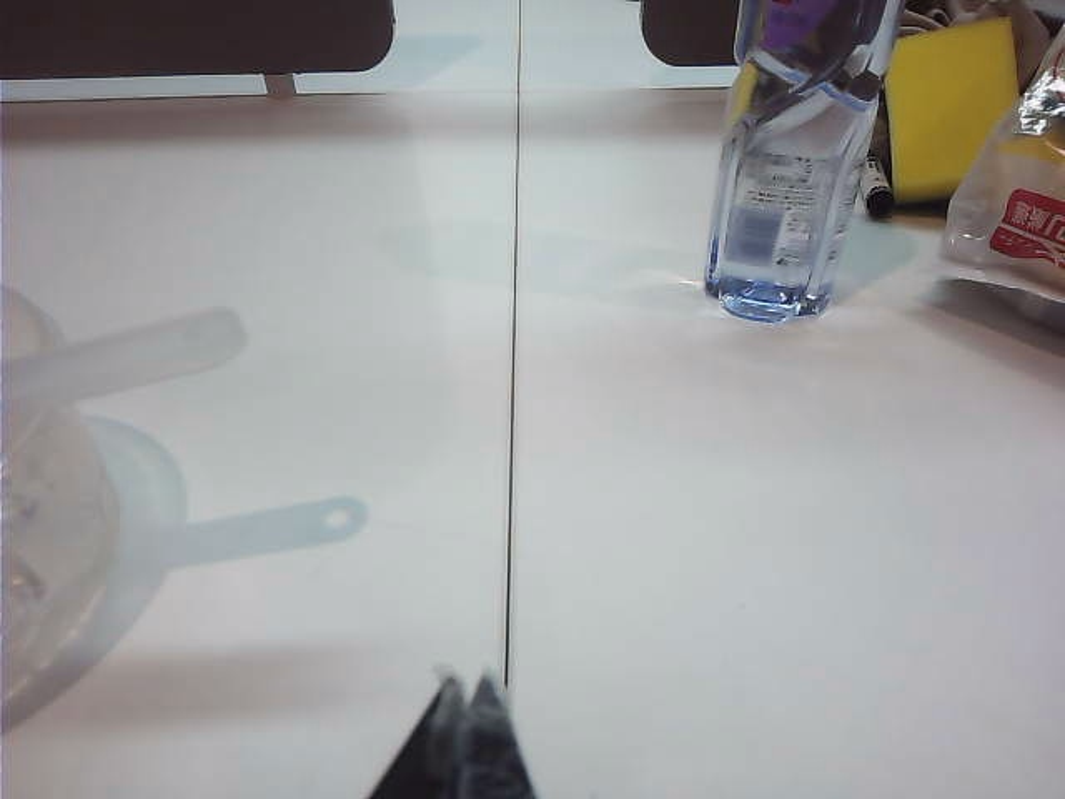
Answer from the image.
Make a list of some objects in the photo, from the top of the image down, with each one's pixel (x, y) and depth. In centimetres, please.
- yellow sponge: [946, 89], 44.4 cm
- clear plastic bottle: [802, 102], 30.8 cm
- black marker: [877, 193], 45.3 cm
- plastic snack bag: [1005, 230], 34.6 cm

